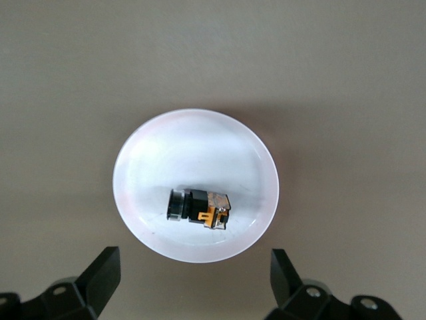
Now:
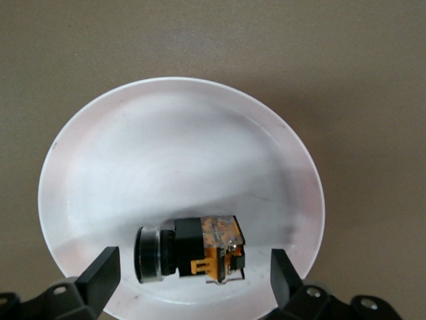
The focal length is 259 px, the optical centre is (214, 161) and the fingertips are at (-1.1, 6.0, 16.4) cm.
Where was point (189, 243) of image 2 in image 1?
[200, 202]
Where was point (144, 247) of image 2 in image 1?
[175, 200]
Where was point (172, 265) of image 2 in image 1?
[188, 213]
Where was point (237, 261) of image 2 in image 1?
[224, 218]
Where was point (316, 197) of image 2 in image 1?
[274, 193]
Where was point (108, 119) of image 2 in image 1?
[168, 122]
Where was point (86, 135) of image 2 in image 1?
[153, 129]
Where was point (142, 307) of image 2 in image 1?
[156, 239]
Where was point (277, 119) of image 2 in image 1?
[260, 143]
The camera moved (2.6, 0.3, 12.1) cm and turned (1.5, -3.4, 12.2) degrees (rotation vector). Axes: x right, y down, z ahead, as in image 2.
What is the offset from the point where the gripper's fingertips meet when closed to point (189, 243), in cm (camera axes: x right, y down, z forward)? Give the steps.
In image 1: (200, 202)
Lens distortion: small
With the camera's turn undone = (200, 202) rotated by (-1.5, 3.4, -12.2) degrees = (225, 209)
Disparity in x = 225 − 189 = 36 px
Pixels from centre = 225 − 214 = 11 px
Depth = (focal length × move right − pixels from centre × move ahead) / disparity = (259 × 2.6 − 11 × 12.1) / 36 = (673.4 − 133.1) / 36 = 540.3 / 36 = 15.0 cm
Right of the camera = (x − centre x) × depth / focal length = (189 − 214) × 15.0 / 259 = -1.4 cm
Down from the camera = (y − centre y) × depth / focal length = (243 − 161) × 15.0 / 259 = 4.7 cm
From the fingertips = (right, down, depth) − fingertips = (-1.4, 4.7, 15.0) − (-1.1, 6.0, 16.4) = (-0.3, -1.3, -1.4) cm
Would the fingertips close on that exact spot? maybe
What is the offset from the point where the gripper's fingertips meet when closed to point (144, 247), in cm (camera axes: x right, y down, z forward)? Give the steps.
In image 1: (175, 200)
Lens distortion: small
With the camera's turn undone = (175, 200) rotated by (-1.5, 3.4, -12.2) degrees = (200, 212)
Disparity in x = 200 − 144 = 56 px
Pixels from centre = 200 − 214 = -14 px
Depth = (focal length × move right − pixels from centre × move ahead) / disparity = (259 × 2.6 − (-14) × 12.1) / 56 = (673.4 − (-169.4)) / 56 = 842.8 / 56 = 15.0 cm
Right of the camera = (x − centre x) × depth / focal length = (144 − 214) × 15.0 / 259 = -4.1 cm
Down from the camera = (y − centre y) × depth / focal length = (247 − 161) × 15.0 / 259 = 5.0 cm
From the fingertips = (right, down, depth) − fingertips = (-4.1, 5.0, 15.0) − (-1.1, 6.0, 16.4) = (-3.0, -1.0, -1.4) cm
Would the fingertips close on that exact spot? maybe
